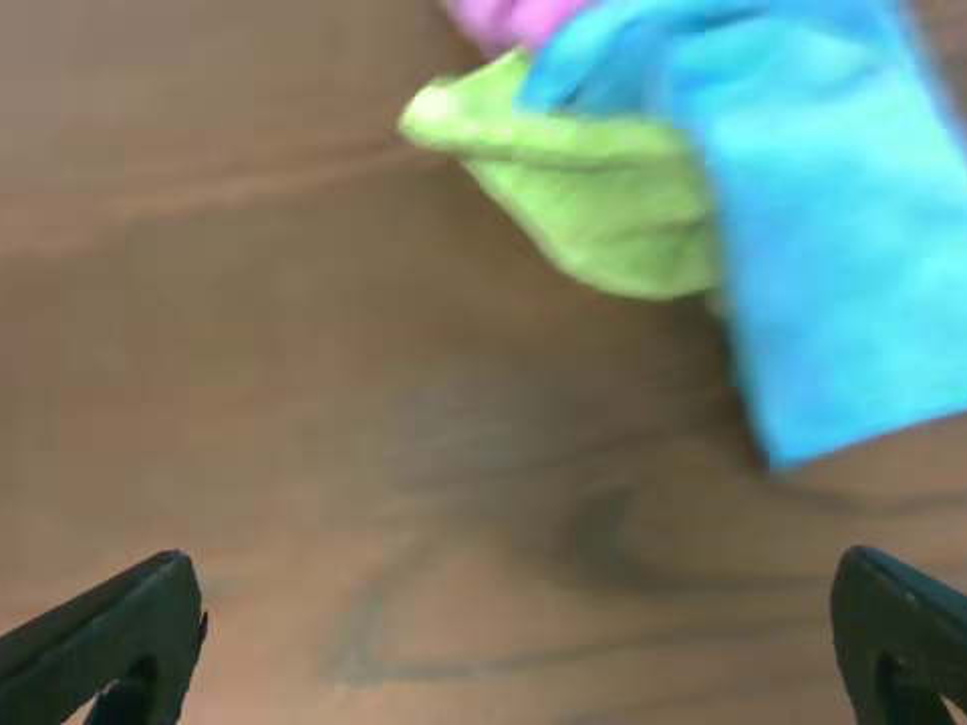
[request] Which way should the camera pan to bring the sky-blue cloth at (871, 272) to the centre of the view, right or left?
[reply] right
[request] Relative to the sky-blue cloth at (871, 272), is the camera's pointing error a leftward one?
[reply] yes
